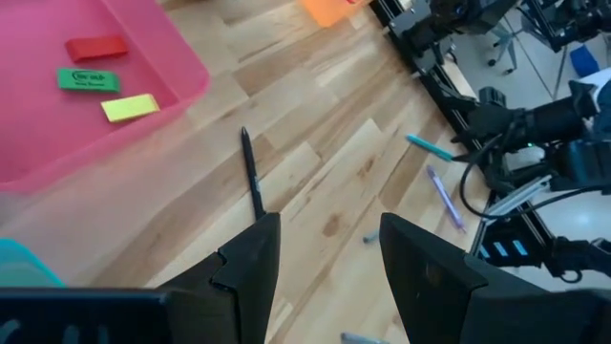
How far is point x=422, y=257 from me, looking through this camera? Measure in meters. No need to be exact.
0.08 meters
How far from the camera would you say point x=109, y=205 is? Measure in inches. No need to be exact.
11 inches
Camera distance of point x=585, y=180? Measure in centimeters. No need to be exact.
41 centimeters
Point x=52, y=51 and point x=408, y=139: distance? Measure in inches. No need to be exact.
20 inches
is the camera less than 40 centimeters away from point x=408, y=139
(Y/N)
N
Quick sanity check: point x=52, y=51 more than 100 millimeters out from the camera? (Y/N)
Y
